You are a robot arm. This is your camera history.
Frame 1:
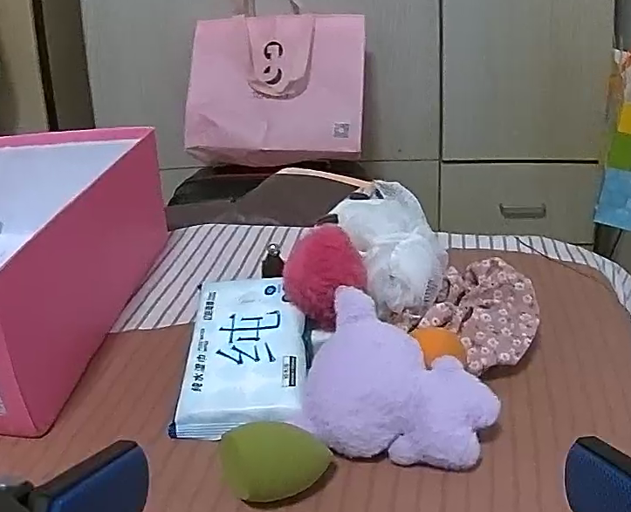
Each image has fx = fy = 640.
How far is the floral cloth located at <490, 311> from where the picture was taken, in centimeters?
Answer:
41
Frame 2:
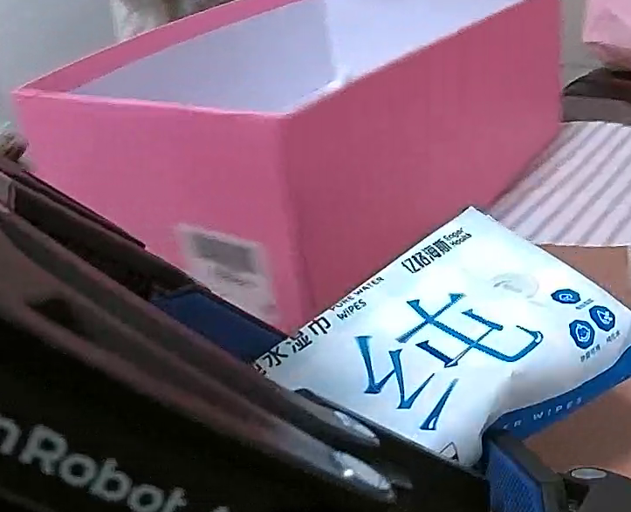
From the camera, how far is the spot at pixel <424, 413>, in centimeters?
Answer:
14
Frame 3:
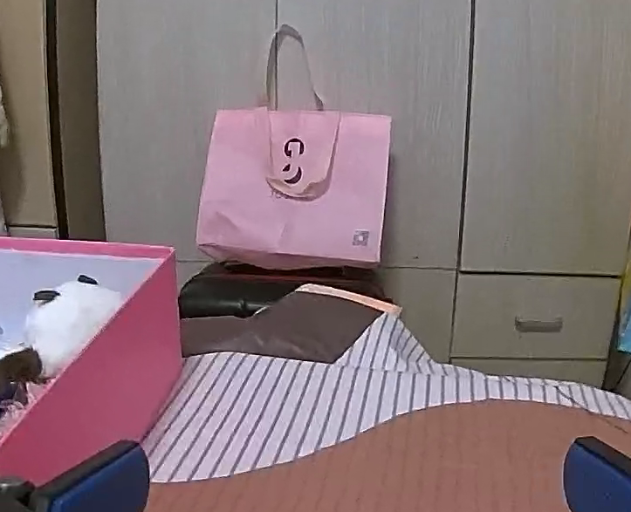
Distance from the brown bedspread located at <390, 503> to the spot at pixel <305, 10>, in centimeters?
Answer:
95
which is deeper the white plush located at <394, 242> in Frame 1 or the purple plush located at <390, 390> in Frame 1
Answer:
white plush
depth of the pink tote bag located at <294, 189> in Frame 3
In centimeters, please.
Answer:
110
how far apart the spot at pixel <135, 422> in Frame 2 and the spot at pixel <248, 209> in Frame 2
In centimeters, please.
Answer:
19
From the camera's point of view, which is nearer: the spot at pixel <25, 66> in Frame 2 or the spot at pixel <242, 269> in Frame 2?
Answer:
spot at pixel <242, 269> in Frame 2
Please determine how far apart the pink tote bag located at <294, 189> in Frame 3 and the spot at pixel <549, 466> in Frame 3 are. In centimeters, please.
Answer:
75
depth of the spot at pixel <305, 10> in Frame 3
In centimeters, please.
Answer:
112
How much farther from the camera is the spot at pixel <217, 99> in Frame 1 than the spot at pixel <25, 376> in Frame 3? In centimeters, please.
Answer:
74
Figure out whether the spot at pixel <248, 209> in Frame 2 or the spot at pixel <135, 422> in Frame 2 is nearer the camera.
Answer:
spot at pixel <135, 422> in Frame 2
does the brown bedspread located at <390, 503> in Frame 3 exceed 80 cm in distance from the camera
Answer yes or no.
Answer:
No
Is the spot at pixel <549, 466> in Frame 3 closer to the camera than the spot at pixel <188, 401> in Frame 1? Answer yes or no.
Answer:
No
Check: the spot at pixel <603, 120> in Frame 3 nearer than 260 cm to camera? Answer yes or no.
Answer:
Yes
